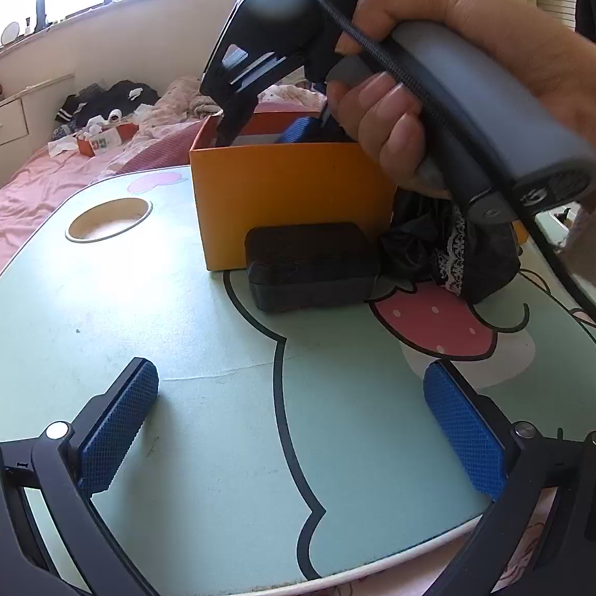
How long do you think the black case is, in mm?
57 mm
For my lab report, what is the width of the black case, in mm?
39 mm
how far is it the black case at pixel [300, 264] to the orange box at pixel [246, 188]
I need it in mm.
44 mm
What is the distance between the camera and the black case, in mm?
130 mm
